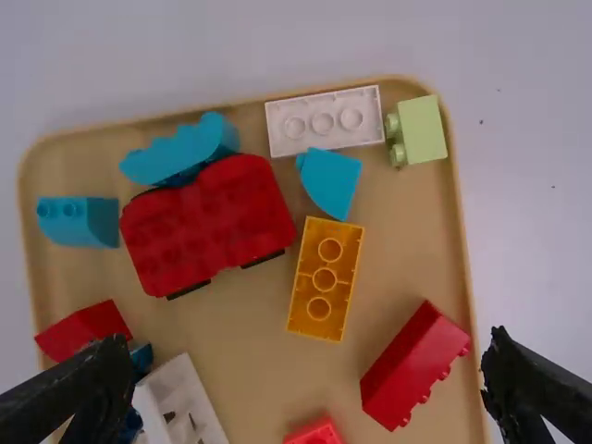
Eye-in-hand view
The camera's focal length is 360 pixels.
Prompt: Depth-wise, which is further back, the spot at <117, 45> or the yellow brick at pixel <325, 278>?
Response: the spot at <117, 45>

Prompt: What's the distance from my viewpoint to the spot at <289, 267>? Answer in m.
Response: 0.223 metres

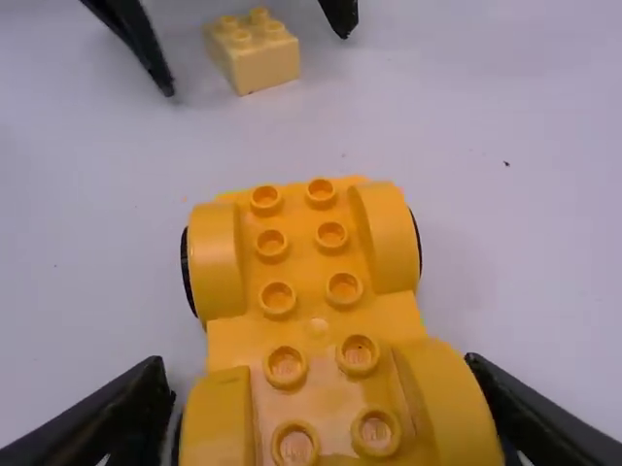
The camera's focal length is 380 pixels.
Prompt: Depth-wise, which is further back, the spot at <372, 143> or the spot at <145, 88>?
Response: the spot at <145, 88>

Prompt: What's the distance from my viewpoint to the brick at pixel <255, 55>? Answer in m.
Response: 0.167 metres

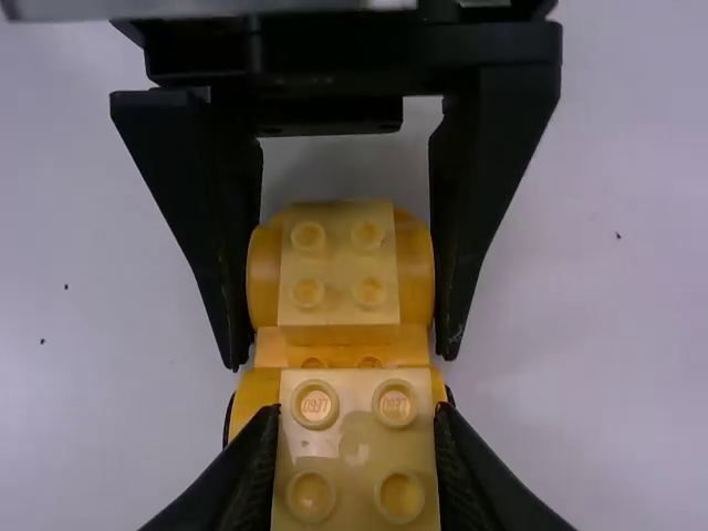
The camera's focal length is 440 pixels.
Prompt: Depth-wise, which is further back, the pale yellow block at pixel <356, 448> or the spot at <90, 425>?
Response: the spot at <90, 425>

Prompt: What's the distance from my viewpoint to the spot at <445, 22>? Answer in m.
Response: 0.093 metres

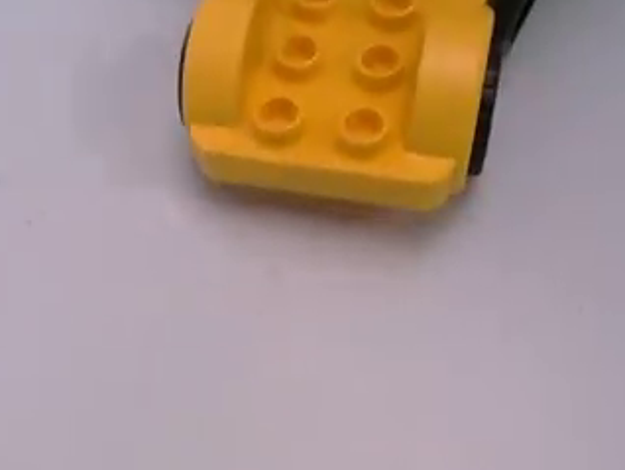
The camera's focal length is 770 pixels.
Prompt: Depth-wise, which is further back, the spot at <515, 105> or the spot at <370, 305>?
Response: the spot at <515, 105>

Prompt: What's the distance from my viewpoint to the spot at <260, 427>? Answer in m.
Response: 0.142 metres

